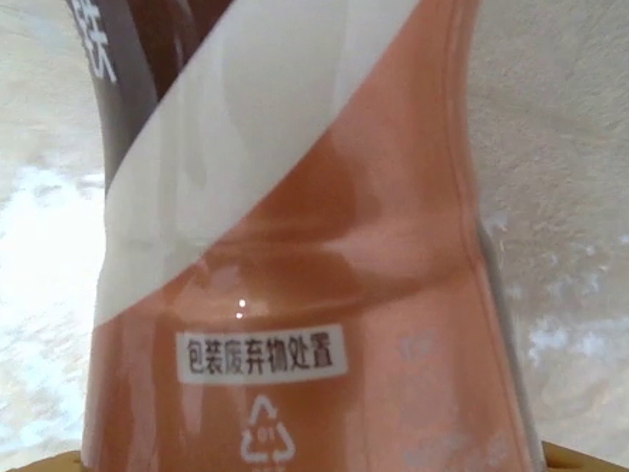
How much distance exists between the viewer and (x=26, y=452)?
0.473 ft

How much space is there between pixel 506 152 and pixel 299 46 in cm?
5.8

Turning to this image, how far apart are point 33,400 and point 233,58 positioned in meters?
0.115

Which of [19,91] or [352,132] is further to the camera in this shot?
[19,91]

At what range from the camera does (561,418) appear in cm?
12.2

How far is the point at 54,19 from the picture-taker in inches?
4.10

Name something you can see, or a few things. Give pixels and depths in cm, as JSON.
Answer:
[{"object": "brown-labelled bottle", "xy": [305, 291], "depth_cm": 5.7}]

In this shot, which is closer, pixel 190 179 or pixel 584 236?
pixel 190 179

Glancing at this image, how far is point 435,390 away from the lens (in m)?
0.056

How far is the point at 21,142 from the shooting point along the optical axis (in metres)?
0.113

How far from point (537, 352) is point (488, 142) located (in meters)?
0.047

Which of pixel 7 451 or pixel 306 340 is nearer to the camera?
pixel 306 340

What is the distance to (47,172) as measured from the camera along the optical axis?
4.53 inches

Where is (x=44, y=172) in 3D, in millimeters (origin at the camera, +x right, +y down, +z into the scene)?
(-55, -13, 115)

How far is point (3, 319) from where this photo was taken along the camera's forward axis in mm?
129

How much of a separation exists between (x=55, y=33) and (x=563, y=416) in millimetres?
130

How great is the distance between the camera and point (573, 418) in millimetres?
121

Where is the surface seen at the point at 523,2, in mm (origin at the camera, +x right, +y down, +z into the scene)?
(35, -39, 94)
